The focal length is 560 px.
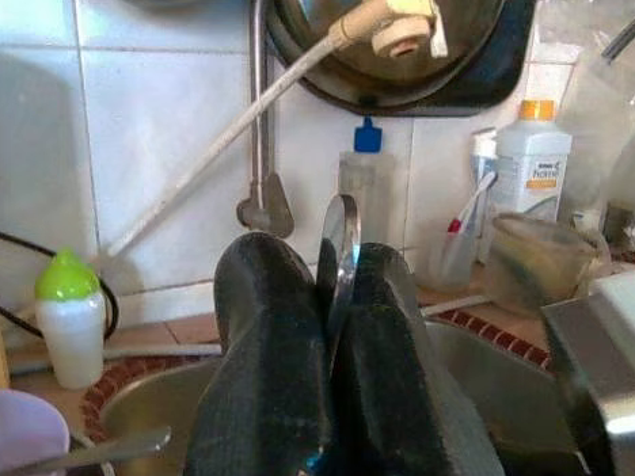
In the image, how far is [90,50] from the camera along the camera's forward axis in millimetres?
486

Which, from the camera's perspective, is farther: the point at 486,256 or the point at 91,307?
the point at 486,256

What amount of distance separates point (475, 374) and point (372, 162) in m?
0.26

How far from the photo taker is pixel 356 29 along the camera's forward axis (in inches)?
16.74

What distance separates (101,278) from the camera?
0.53 meters

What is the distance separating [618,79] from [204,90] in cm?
53.4

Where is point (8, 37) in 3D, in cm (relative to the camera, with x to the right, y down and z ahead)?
(-26.3, -17.1, 45.0)

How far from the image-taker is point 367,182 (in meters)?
0.62

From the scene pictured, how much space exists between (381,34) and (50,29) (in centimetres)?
28.6

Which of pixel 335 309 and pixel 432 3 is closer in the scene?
pixel 335 309

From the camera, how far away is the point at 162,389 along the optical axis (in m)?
0.49

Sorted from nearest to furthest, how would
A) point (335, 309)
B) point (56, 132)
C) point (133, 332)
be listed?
point (335, 309), point (56, 132), point (133, 332)

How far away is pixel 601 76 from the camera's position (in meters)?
0.75

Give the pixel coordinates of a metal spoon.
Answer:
(341,228)

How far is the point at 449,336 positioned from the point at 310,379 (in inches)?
23.34

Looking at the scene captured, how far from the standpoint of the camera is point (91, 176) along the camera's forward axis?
20.10 inches

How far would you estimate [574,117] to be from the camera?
0.78 metres

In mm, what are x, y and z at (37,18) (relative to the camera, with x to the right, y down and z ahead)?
(-242, -190, 458)
